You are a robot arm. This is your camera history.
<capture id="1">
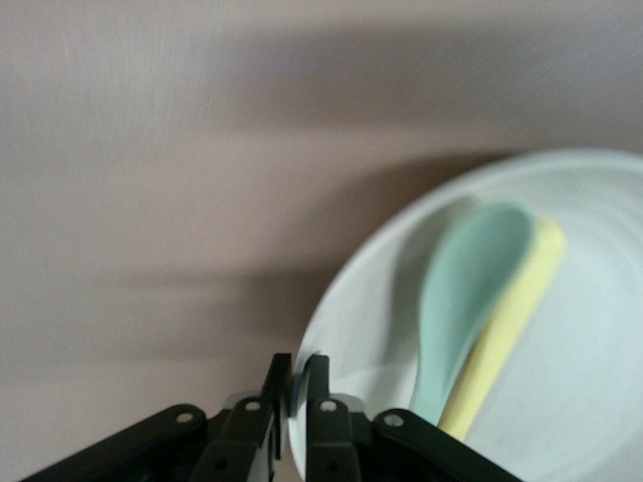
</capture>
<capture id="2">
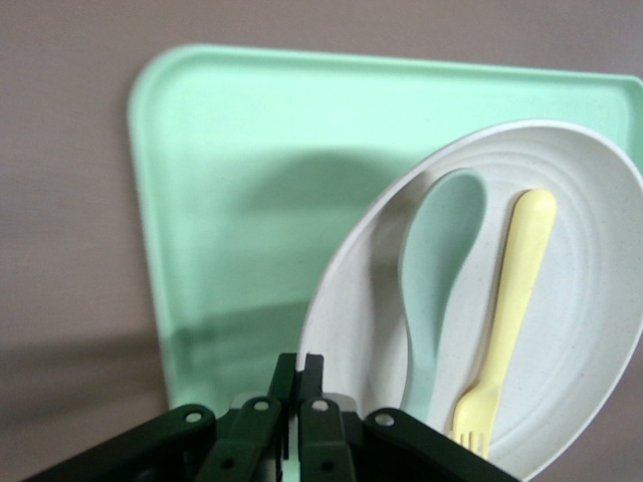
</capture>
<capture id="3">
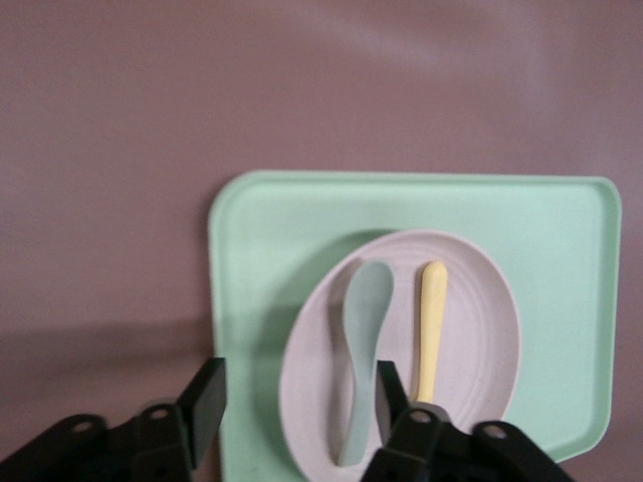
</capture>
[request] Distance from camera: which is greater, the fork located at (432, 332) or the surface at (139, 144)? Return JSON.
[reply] {"value": "fork located at (432, 332)"}
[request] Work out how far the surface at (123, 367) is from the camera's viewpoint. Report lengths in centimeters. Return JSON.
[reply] {"value_cm": 21.7}
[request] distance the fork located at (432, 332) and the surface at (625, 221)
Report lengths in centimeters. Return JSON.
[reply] {"value_cm": 27.1}
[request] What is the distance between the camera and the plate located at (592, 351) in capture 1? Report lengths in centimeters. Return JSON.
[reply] {"value_cm": 18.8}
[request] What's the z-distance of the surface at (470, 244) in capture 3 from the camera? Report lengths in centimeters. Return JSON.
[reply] {"value_cm": 28.0}
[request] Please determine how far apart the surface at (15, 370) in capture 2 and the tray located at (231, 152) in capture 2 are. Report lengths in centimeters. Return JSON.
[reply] {"value_cm": 13.2}
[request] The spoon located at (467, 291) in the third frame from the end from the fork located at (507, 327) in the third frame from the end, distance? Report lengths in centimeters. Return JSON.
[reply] {"value_cm": 2.7}
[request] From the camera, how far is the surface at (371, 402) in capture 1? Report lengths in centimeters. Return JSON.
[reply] {"value_cm": 18.1}
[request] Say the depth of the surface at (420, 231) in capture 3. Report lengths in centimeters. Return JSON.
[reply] {"value_cm": 26.1}
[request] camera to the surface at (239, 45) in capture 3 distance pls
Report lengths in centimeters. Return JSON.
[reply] {"value_cm": 23.2}
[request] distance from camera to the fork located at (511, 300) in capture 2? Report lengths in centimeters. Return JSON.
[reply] {"value_cm": 19.4}
